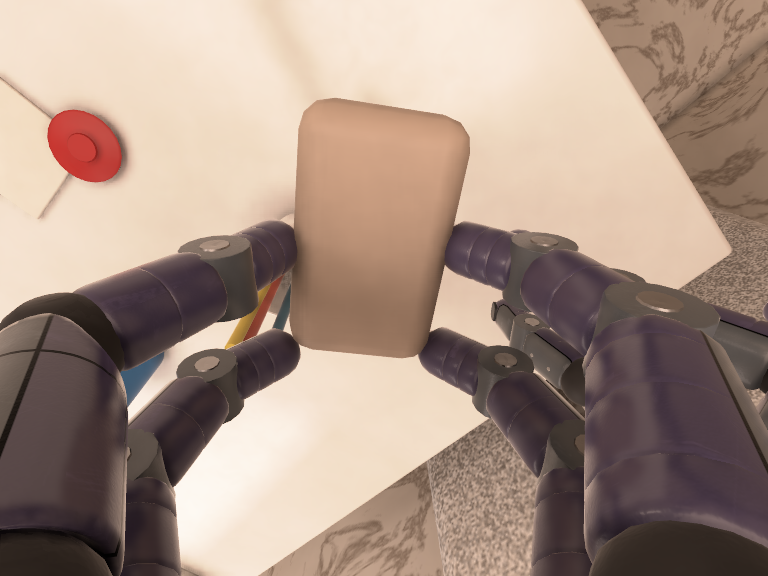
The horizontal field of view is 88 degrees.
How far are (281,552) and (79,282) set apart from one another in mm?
524

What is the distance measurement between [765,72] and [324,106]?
1482 mm

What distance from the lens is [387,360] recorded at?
0.497m

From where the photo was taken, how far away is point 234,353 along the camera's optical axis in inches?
5.62

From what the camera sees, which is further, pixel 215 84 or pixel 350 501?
pixel 350 501

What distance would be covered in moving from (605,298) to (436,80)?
1.091 ft

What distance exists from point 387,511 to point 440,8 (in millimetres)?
1040

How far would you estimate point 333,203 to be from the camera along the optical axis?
0.125 m

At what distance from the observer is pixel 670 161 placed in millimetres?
399

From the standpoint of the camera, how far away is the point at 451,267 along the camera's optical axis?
0.455 feet

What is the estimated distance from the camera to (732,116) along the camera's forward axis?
103.9 centimetres

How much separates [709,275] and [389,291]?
0.771 m

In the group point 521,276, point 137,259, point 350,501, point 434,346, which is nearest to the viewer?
point 521,276

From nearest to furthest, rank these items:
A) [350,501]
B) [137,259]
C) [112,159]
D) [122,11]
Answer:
[122,11]
[112,159]
[137,259]
[350,501]

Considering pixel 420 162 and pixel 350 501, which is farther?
pixel 350 501

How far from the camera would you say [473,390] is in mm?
144

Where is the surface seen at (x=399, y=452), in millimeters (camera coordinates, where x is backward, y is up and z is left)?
(-569, -233, -22)

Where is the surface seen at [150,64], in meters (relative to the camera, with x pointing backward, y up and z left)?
(-0.348, 0.194, 0.202)

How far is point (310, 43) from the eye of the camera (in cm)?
34.5

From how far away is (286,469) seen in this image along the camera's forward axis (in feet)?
1.892

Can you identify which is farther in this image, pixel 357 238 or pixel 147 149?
pixel 147 149

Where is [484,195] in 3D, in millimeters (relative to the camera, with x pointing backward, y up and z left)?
(-408, 94, -102)

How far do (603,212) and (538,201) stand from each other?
72 mm
